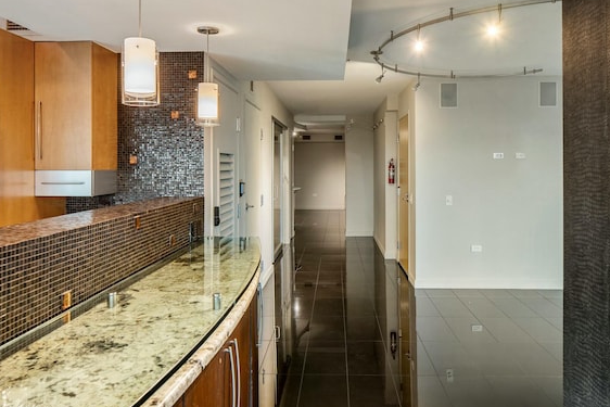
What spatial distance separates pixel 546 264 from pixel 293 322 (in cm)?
342

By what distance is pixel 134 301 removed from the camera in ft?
6.54

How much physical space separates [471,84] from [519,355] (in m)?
3.52

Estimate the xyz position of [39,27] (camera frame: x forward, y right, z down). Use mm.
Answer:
(3240, -1737, -1152)

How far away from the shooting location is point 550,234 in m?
6.06

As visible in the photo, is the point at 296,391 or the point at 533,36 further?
the point at 533,36

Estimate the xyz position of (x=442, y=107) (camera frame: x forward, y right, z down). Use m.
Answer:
(6.09, 1.74, -1.21)

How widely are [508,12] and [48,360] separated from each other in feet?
11.5

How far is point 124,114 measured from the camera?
12.9 ft

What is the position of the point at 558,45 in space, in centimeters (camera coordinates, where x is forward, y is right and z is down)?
(431, 229, -143)

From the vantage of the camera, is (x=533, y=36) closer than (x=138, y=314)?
No

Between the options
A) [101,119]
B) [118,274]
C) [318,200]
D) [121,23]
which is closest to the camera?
[118,274]

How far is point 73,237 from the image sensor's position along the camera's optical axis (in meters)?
1.93

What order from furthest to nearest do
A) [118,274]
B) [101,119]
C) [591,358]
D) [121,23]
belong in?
[101,119] → [121,23] → [118,274] → [591,358]

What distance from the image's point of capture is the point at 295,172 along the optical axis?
17.8m

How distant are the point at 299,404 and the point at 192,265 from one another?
1202 mm

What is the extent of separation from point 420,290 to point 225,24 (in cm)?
420

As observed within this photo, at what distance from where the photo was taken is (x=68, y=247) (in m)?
1.89

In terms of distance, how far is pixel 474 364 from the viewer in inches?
146

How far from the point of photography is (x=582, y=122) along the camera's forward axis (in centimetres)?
181

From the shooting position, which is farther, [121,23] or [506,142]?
[506,142]

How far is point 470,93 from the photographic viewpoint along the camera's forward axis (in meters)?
6.06

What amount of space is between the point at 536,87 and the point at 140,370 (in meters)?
6.09
